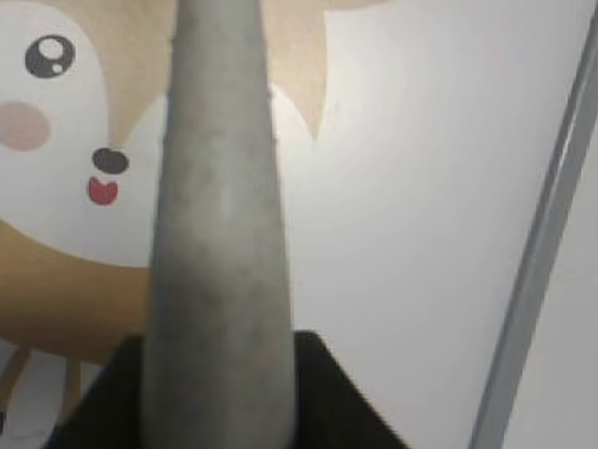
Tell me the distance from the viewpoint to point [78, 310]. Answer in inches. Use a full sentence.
In camera coordinates, point [78, 310] has a depth of 7.5 inches.
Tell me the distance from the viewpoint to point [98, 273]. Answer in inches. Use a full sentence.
In camera coordinates, point [98, 273] has a depth of 7.5 inches.
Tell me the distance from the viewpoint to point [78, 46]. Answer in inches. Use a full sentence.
In camera coordinates, point [78, 46] has a depth of 7.4 inches.
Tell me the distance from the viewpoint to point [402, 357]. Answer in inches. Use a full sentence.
In camera coordinates, point [402, 357] has a depth of 8.2 inches.
